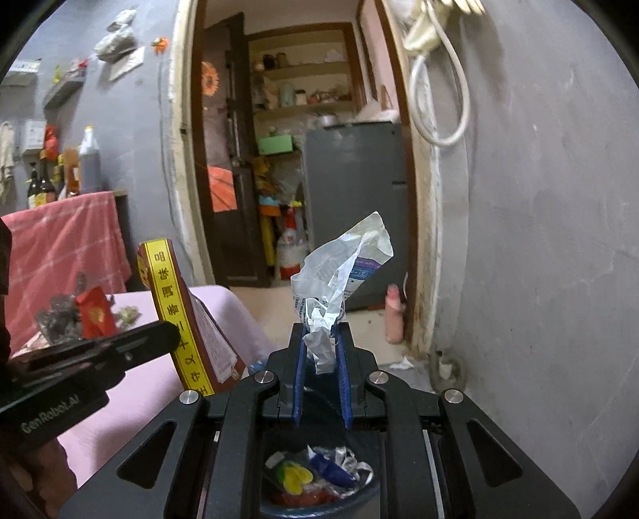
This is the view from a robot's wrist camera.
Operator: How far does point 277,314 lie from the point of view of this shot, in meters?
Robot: The depth is 1.255 meters.
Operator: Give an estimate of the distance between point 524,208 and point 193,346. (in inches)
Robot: It's about 23.1 inches.
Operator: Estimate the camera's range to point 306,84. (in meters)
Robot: Depth: 1.588 meters.
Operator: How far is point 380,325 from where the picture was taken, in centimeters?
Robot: The depth is 104.6 centimeters.
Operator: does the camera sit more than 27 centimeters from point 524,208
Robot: yes
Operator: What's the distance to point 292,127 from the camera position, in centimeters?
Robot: I'd estimate 167.1 centimeters.
